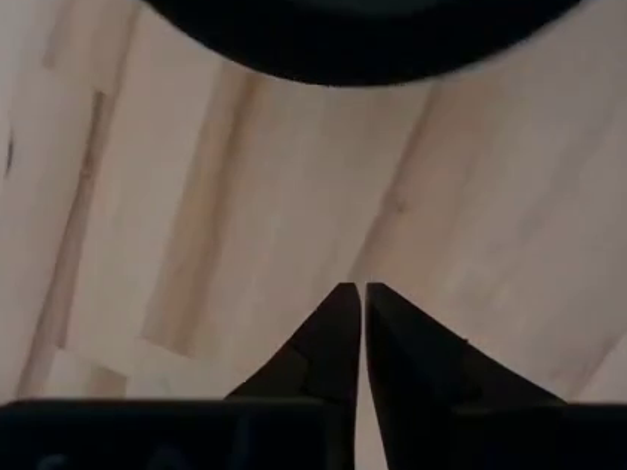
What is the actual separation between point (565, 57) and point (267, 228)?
0.154 metres

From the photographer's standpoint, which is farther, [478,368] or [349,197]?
[349,197]

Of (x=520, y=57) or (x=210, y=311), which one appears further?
(x=210, y=311)

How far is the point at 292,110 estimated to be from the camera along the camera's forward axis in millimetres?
221

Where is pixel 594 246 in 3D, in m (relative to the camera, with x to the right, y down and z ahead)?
(0.134, 0.005, 0.227)

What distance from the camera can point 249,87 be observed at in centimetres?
22.0

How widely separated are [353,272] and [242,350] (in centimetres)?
7.8

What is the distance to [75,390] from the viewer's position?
0.292 m

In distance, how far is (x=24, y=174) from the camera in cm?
24.7

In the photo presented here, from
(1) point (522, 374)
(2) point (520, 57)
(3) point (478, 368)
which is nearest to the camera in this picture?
(3) point (478, 368)

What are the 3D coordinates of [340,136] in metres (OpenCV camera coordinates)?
(0.012, -0.046, 0.222)

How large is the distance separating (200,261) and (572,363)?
0.202 m

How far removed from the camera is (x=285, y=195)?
23.5cm

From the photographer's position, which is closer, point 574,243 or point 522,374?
point 574,243

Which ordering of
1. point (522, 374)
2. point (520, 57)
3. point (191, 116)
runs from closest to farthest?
point (520, 57), point (191, 116), point (522, 374)

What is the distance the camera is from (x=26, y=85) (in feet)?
0.758

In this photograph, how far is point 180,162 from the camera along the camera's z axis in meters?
0.236

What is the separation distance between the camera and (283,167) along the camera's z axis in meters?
0.230

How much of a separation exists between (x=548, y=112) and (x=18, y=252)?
10.92 inches

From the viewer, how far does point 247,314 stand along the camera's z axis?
0.260m

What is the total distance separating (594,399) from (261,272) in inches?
7.51

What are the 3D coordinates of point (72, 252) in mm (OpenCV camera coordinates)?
(-130, 9, 260)

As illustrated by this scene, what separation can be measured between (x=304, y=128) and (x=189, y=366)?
0.495 ft
